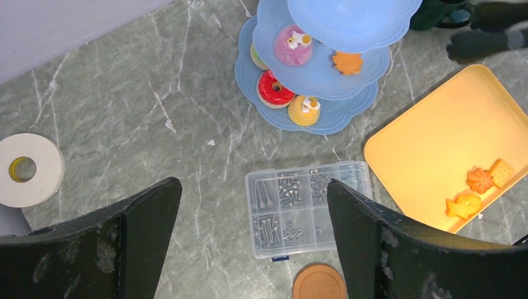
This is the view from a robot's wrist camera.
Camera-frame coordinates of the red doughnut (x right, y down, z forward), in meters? (0.019, -0.097, 0.454)
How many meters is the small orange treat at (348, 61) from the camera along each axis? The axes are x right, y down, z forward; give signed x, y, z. (0.122, -0.127, 0.380)
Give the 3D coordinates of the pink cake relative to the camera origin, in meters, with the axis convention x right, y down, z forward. (0.038, -0.137, 0.352)
